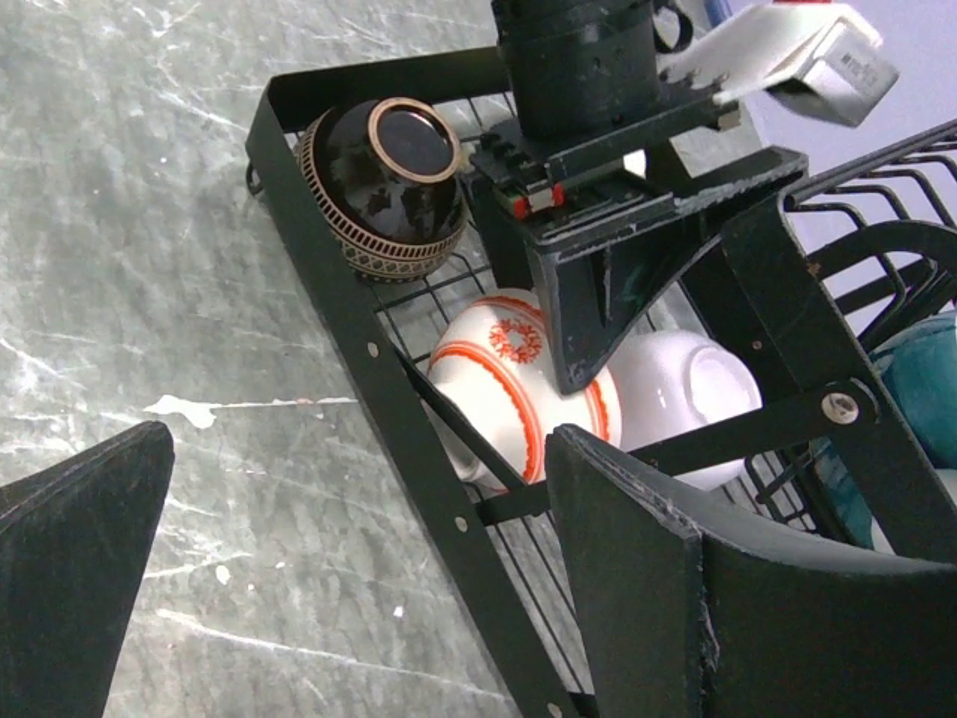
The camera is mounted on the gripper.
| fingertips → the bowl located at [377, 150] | 22 cm |
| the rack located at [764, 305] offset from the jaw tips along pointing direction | 4 cm |
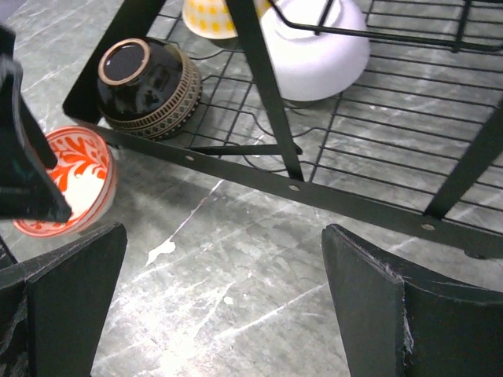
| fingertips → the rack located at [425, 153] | 23 cm |
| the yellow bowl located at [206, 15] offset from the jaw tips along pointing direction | 30 cm |
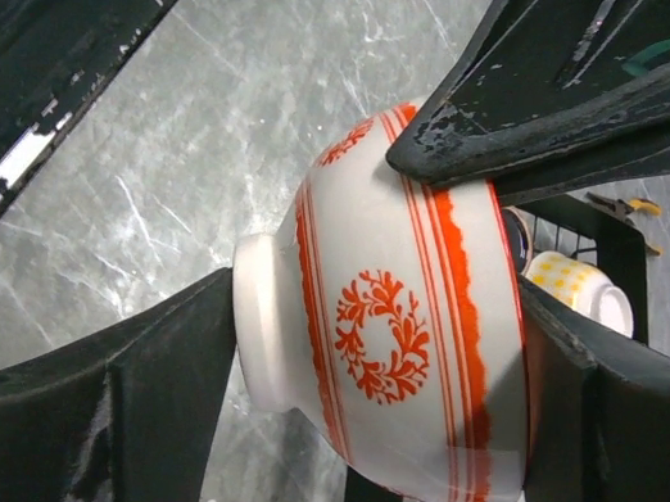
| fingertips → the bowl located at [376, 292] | 4 cm |
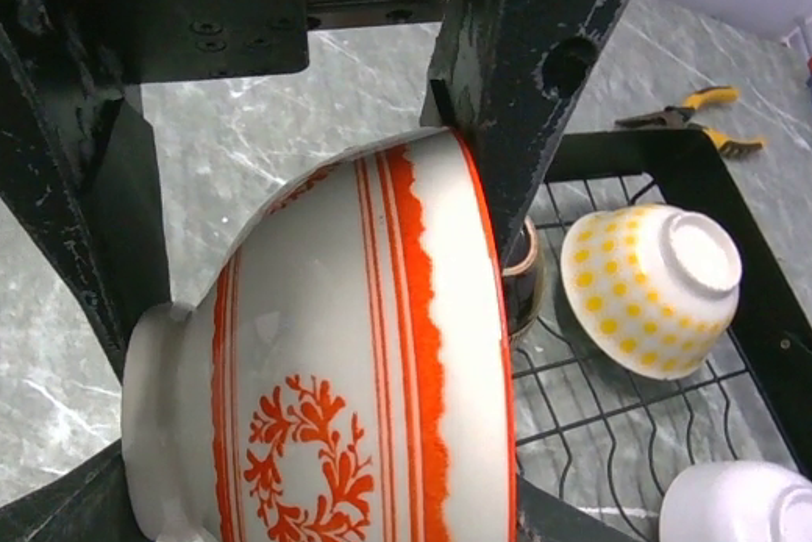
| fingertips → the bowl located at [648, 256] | 32 cm |
